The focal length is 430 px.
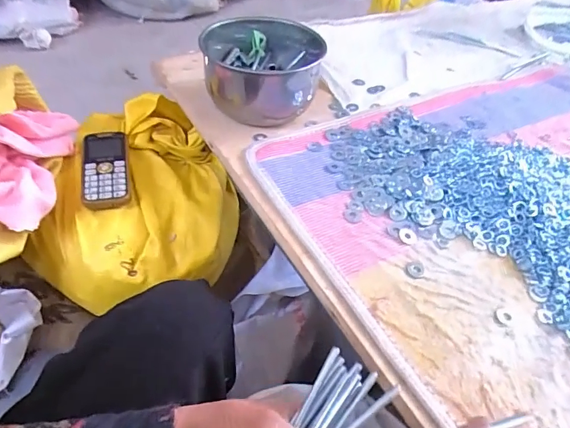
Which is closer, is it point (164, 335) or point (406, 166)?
point (164, 335)

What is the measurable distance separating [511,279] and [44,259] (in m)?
0.54

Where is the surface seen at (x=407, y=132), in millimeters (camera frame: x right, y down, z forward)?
(170, -113, 600)

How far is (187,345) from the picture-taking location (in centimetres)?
41.8

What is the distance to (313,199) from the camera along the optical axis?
0.49 metres

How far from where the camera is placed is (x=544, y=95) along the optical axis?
74.5cm

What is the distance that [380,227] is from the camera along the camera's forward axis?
0.47m

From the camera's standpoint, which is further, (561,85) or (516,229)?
(561,85)

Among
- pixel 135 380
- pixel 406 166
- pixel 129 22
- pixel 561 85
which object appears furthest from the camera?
pixel 129 22

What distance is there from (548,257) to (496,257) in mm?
49

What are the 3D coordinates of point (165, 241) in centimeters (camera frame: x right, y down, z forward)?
(-15.0, 3.4, 54.0)

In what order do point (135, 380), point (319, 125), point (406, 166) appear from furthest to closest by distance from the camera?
point (319, 125)
point (406, 166)
point (135, 380)

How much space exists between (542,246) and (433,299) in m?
0.14

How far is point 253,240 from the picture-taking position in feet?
2.09

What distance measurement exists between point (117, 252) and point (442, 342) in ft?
1.22

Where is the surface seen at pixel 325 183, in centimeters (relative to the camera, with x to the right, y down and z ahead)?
(4.8, -3.6, 50.7)

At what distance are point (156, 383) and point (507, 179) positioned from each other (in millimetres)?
439

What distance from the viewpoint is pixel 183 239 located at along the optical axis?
1.782 ft

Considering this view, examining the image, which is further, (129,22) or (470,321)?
(129,22)

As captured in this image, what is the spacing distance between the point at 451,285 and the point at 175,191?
0.35 meters

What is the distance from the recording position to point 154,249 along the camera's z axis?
0.53m

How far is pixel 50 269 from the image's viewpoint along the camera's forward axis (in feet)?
1.76

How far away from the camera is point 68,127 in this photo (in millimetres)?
580
